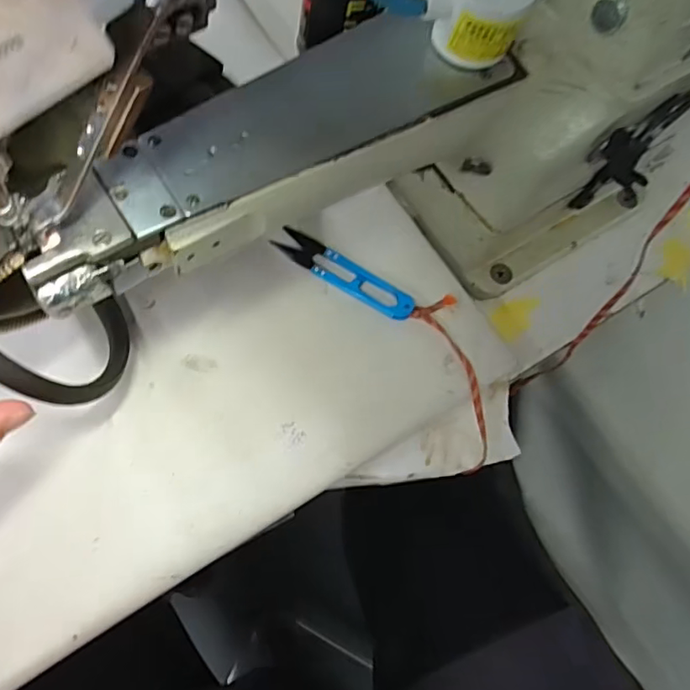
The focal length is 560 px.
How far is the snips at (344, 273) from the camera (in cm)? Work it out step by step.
Edges: (283, 229), (417, 309)
Physical size ≈ 10.1 cm
Size in pixels = √((417 − 283)² + (309 − 229)²) = 156 px
Distance = focal length × physical size ÷ size in pixels = 560 × 10.1 ÷ 156 = 36.3 cm
